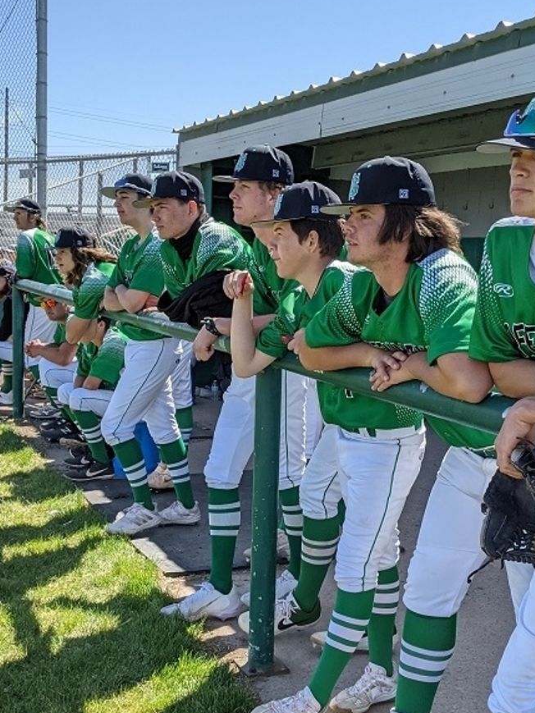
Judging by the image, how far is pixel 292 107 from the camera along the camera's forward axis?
791 cm

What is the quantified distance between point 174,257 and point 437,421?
7.35 feet

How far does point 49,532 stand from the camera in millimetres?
5204

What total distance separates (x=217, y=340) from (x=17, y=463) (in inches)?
138

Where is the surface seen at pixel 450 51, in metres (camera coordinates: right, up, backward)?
(1.07, 1.77, -5.74)

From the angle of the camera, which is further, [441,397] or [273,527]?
[273,527]

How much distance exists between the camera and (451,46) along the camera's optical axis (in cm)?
569

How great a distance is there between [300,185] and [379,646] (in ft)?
5.28

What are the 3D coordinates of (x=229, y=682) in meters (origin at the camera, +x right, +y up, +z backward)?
(-0.13, -1.13, -3.30)

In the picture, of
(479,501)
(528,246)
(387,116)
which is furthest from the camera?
(387,116)

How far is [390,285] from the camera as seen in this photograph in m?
2.74

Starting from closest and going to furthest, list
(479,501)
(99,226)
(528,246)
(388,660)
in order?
(528,246), (479,501), (388,660), (99,226)

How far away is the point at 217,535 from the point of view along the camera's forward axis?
407 centimetres

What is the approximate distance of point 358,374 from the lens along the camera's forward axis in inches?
104

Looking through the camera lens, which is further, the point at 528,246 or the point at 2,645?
the point at 2,645

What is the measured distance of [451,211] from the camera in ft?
30.3

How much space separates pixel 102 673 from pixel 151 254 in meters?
2.12

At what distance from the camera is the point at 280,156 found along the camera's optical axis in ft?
12.5

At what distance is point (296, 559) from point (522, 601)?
6.73 feet

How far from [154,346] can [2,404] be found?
3.95 metres

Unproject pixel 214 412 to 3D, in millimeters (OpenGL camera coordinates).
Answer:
(-495, -524, -9025)

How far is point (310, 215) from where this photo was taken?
3252 mm

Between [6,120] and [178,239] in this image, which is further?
[6,120]
